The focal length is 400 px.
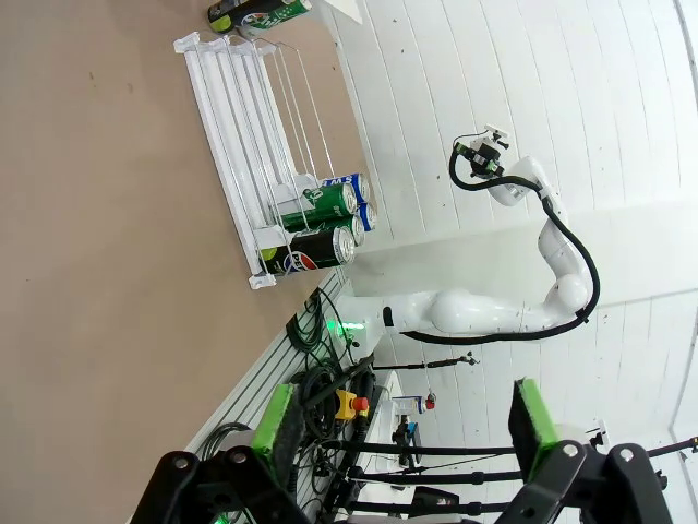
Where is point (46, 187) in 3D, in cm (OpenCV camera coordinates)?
(-27.7, -7.2, 28.3)

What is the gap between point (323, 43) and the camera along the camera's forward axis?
95.2 cm

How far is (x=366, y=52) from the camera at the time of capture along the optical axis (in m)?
1.83

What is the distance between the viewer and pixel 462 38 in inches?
65.33

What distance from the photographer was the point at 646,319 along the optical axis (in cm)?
182.9

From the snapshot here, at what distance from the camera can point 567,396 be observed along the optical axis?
216.7 centimetres

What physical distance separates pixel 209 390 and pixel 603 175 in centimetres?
198.0

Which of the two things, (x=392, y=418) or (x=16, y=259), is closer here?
(x=16, y=259)

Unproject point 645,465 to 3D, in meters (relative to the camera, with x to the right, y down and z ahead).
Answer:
(0.078, 0.053, 0.073)

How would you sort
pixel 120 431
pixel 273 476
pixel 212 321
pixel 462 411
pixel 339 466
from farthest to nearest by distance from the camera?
1. pixel 462 411
2. pixel 339 466
3. pixel 212 321
4. pixel 120 431
5. pixel 273 476

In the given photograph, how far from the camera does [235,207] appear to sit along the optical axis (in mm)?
545

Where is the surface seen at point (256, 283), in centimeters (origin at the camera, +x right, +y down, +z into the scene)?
(-13.4, 2.6, 57.2)

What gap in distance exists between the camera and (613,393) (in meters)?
2.05

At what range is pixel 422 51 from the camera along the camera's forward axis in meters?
1.74

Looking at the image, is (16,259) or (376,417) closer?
(16,259)

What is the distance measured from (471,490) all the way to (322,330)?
2144mm

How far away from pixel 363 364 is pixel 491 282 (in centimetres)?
112.4

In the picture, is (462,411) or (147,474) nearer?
(147,474)

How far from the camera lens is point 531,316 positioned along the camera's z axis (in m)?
0.92

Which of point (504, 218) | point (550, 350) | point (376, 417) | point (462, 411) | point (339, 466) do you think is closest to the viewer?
point (339, 466)

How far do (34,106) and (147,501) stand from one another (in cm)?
37.3

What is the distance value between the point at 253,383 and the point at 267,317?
249mm

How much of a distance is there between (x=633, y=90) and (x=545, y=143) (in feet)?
1.91
